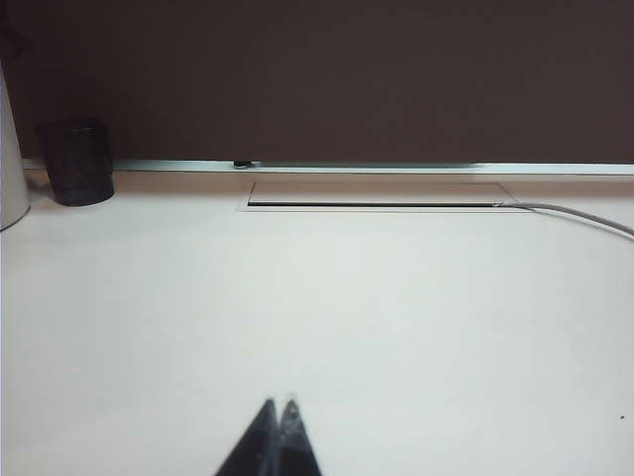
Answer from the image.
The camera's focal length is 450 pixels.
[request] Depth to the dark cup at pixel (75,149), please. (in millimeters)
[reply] 568
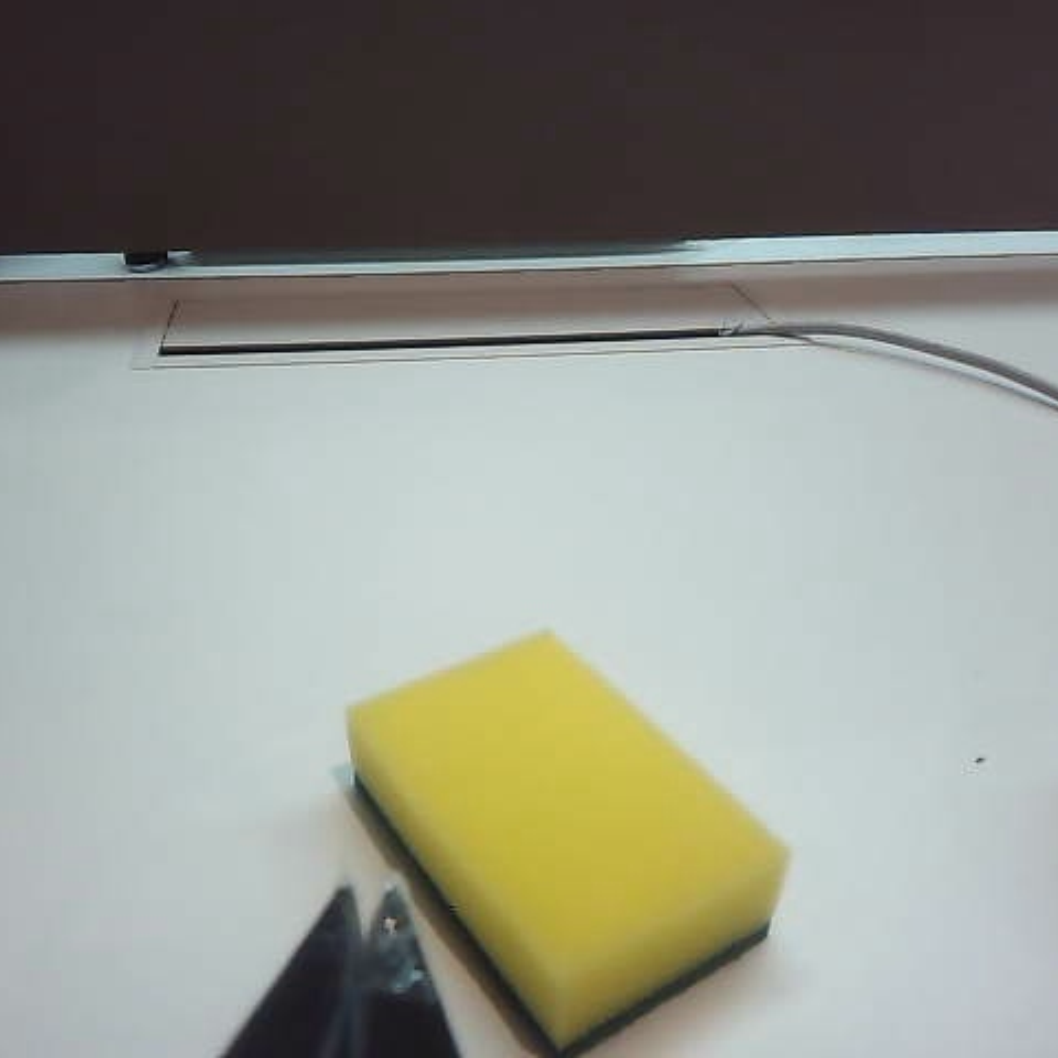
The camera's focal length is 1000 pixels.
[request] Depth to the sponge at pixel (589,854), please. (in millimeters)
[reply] 242
